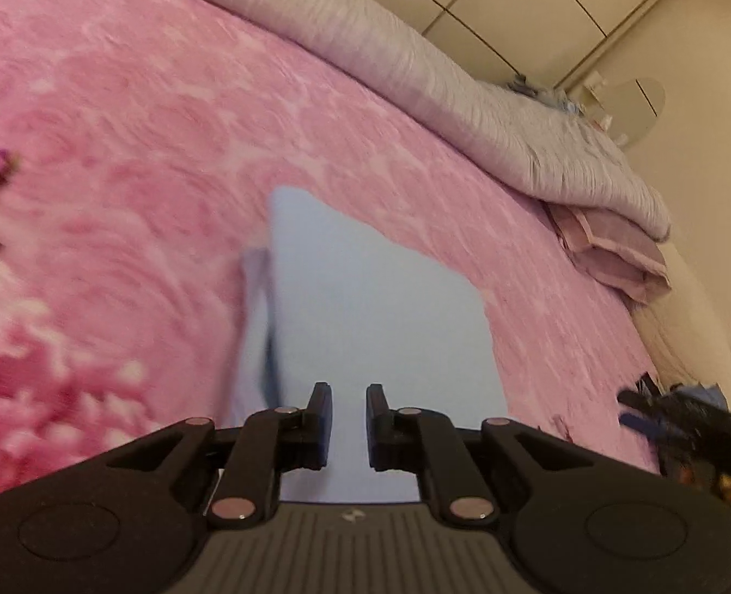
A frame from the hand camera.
pink floral blanket pixel: [116, 164]
lens-to-point [171, 201] distance (cm): 27.9
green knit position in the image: green knit not visible
point [572, 2] ↔ point [521, 484] distance (cm): 255.9
